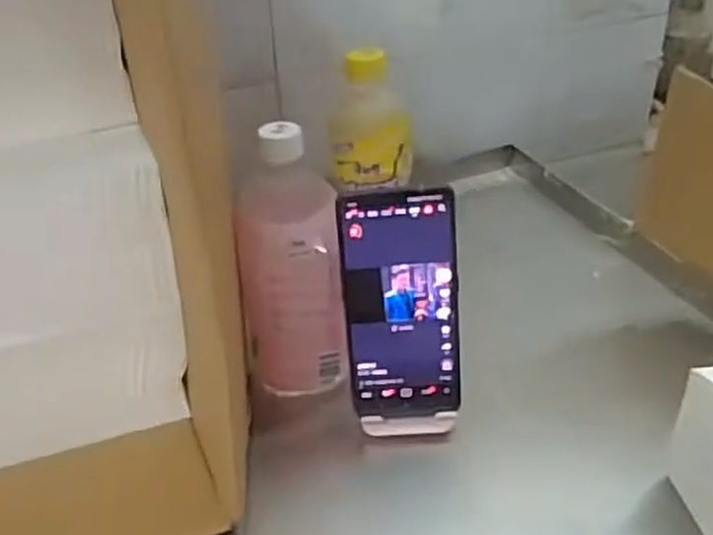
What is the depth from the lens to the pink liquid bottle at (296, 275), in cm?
53.3
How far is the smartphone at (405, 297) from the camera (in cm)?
50.0
